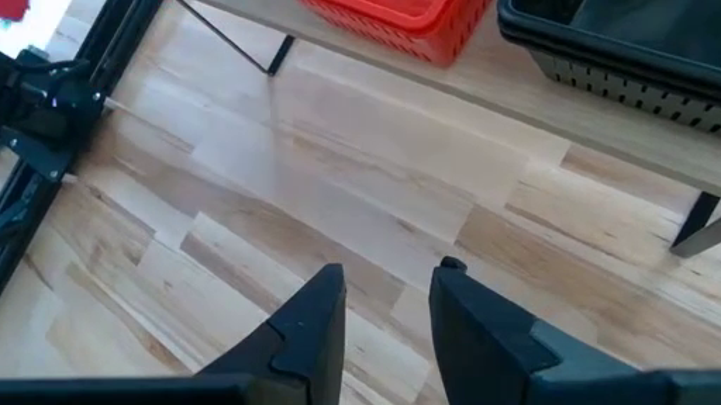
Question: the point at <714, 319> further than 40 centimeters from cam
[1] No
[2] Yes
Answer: [1]

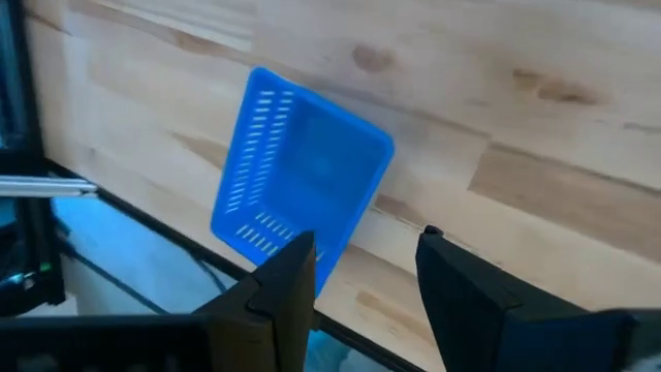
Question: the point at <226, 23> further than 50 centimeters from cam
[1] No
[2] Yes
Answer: [1]

